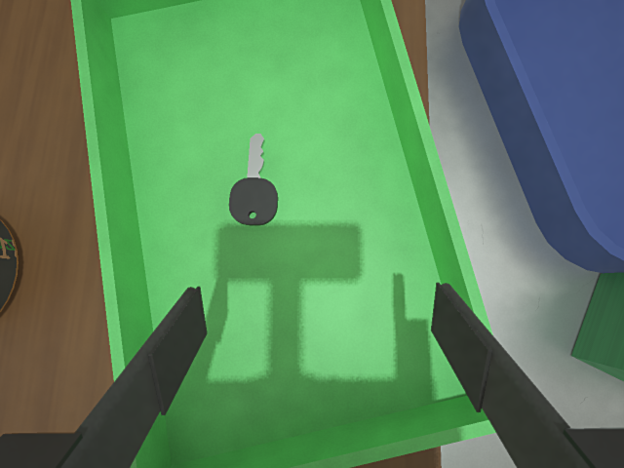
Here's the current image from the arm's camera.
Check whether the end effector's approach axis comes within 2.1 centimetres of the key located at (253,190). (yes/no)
no

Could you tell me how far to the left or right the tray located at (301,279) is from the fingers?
left 0.8 centimetres

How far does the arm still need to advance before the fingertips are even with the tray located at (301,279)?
5.1 centimetres

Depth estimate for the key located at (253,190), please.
17.1 centimetres

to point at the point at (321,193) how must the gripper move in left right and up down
right 0.2 centimetres / up 2.6 centimetres

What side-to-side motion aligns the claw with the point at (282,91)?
left 2.0 centimetres

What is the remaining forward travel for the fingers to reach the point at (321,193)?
7.2 centimetres

